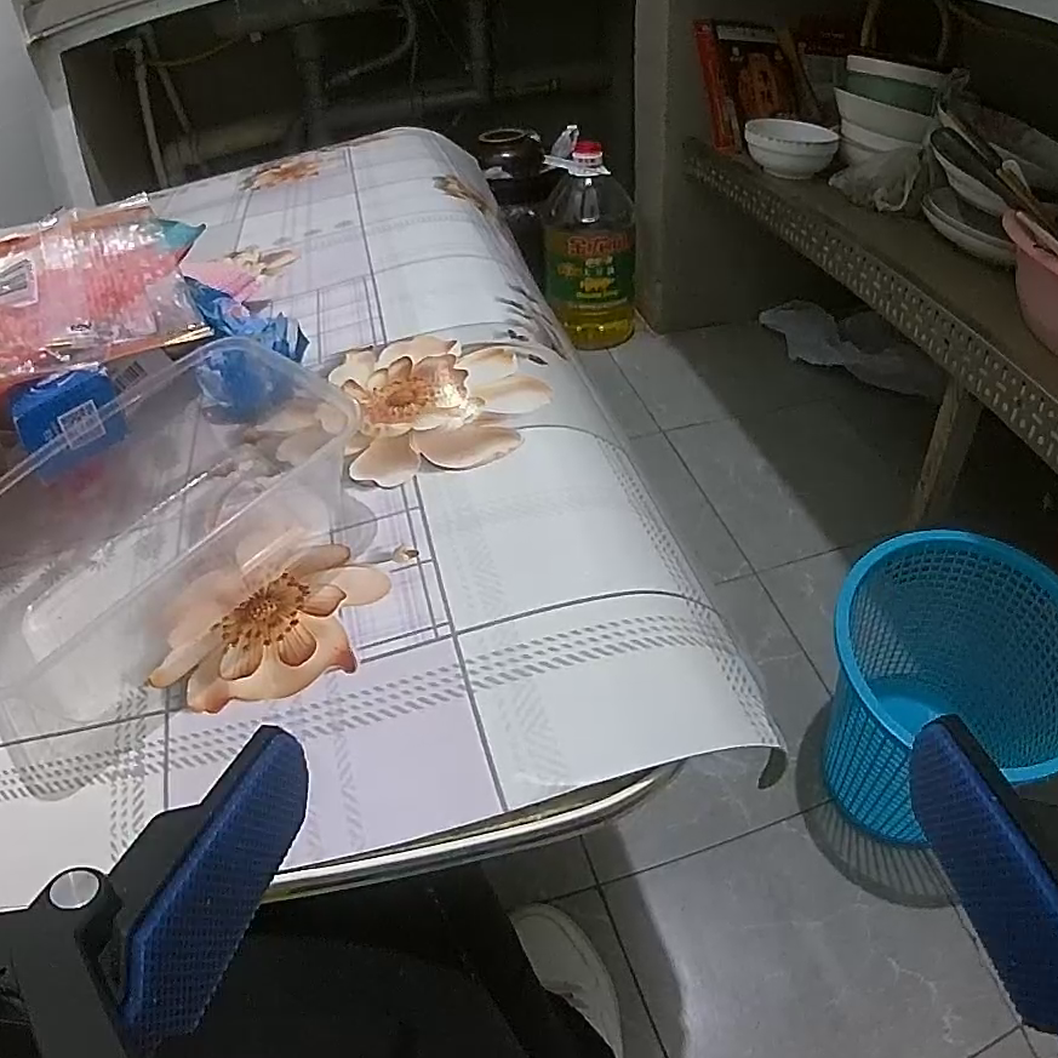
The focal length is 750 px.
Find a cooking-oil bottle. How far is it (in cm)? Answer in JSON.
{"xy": [587, 215], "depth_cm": 109.6}
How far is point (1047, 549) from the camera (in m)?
0.899
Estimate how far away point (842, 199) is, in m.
0.828
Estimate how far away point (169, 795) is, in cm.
18.3
